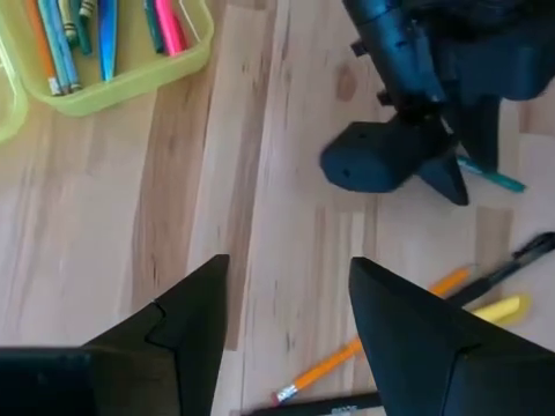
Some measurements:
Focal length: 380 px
On the horizontal interval spanning the centers of the teal pencil @ x=53, y=51 and the black pen @ x=549, y=240, which end, right or left, is the teal pencil @ x=53, y=51 at?
A: right
B: left
B
To line the black pen @ x=549, y=240 up horizontally with the teal pencil @ x=53, y=51 in the image, which way should it not slide, left or right?
A: right
B: left
A
